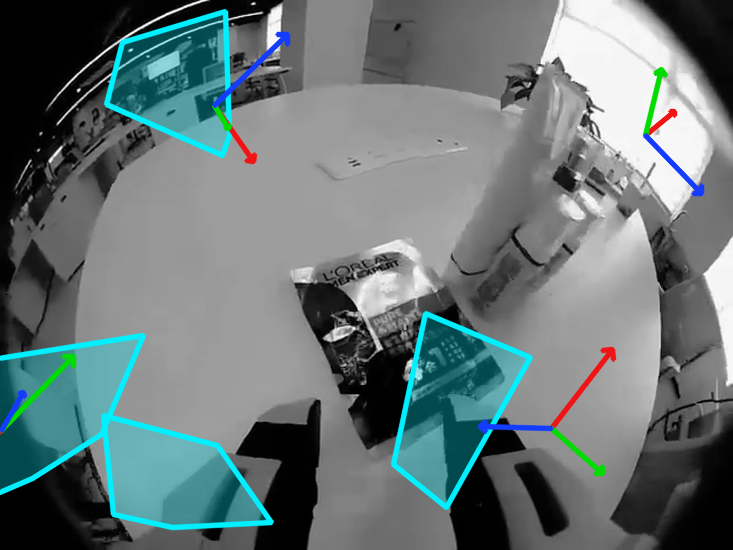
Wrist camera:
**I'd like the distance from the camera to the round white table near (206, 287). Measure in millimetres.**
177

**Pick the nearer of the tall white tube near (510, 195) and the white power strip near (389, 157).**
tall white tube

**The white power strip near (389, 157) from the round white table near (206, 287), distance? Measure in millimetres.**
293

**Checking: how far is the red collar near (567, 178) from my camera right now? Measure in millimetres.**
111

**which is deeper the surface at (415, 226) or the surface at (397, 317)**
surface at (415, 226)

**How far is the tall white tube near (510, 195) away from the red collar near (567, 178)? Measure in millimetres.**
57

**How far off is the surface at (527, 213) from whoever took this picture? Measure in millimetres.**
118

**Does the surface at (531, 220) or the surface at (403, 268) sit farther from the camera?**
surface at (403, 268)

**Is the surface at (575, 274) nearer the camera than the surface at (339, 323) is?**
nope

